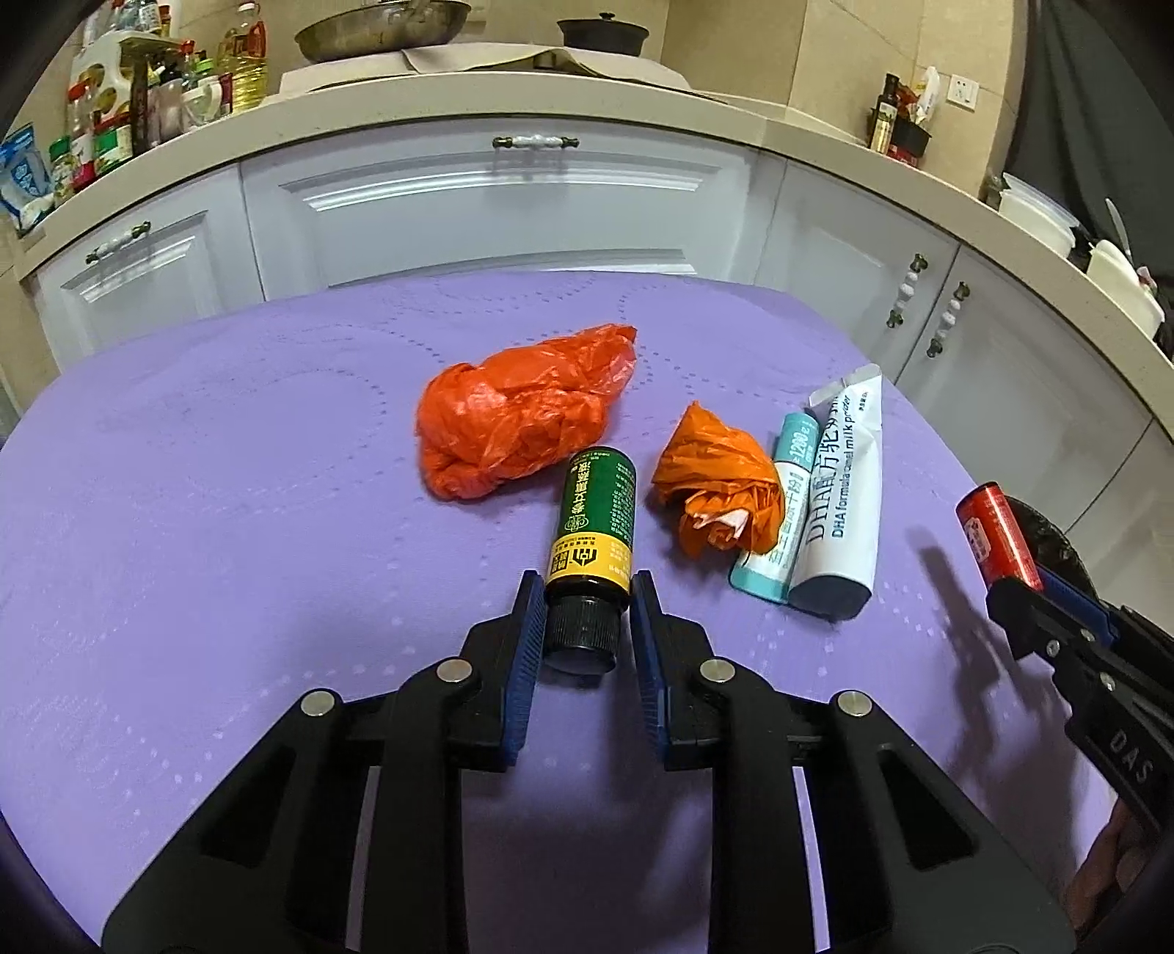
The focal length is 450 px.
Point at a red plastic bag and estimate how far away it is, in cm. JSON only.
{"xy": [521, 410], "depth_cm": 14.4}
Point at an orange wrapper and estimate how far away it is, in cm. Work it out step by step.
Pixel: (716, 492)
Opposite edges: (684, 553), (754, 438)
Size in the image = sqrt((754 - 684)^2 + (553 - 438)^2) = 135 px
True size ≈ 4.5 cm
Depth = focal length * true size / size in the image = 450 * 4.5 / 135 = 15.0 cm
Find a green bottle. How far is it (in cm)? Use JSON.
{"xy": [593, 525], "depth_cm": 12.4}
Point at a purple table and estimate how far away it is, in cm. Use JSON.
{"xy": [221, 513], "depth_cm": 14.1}
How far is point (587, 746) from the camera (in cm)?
10.9
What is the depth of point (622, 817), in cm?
9.5
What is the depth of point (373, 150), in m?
0.405
